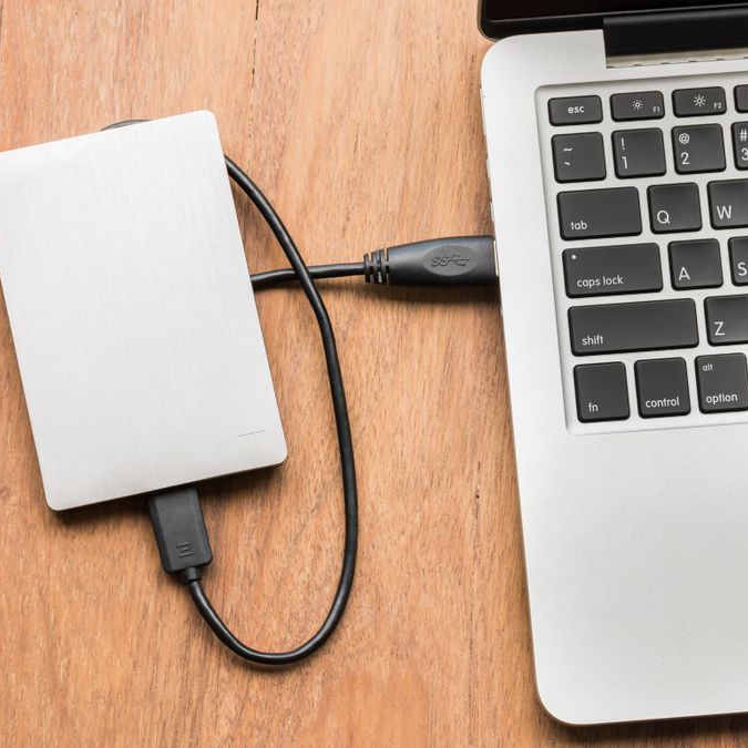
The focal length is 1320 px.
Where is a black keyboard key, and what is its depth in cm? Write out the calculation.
Position in the image: (633, 326)
Opposite edges: (569, 330), (697, 323)
Apparent size = √((697 - 569)² + (330 - 323)²) = 128 px
Real size ≈ 3.9 cm
Depth = focal length · real size / apparent size = 1320 · 3.9 / 128 = 40.2 cm
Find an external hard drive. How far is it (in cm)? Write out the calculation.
Position in the image: (132, 309)
Opposite edges: (94, 133), (166, 488)
Apparent size = √((166 - 94)² + (488 - 133)²) = 362 px
Real size ≈ 11.6 cm
Depth = focal length · real size / apparent size = 1320 · 11.6 / 362 = 42.3 cm
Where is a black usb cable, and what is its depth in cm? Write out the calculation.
Position in the image: (379, 270)
Opposite edges: (212, 626), (395, 246)
Apparent size = √((395 - 212)² + (626 - 246)²) = 422 px
Real size ≈ 13.7 cm
Depth = focal length · real size / apparent size = 1320 · 13.7 / 422 = 42.9 cm
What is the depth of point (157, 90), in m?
0.451
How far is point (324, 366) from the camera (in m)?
0.439
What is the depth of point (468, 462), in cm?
43.2
